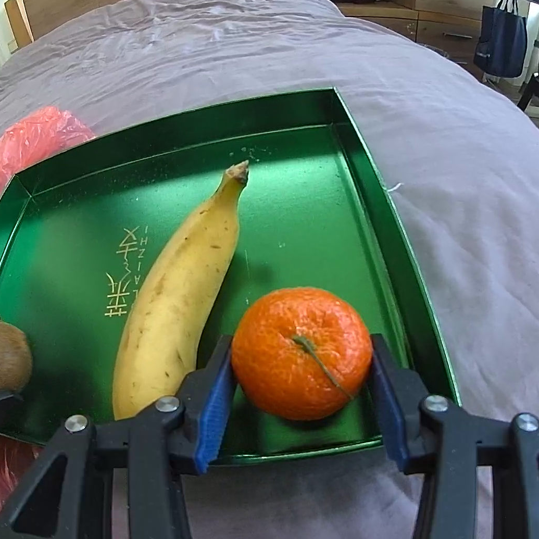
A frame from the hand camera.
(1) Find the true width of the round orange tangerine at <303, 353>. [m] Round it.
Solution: 0.05 m
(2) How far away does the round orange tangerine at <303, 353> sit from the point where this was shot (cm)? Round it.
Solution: 9 cm
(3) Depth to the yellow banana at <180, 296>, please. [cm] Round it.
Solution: 12 cm
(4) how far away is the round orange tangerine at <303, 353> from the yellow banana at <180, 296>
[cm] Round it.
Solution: 6 cm
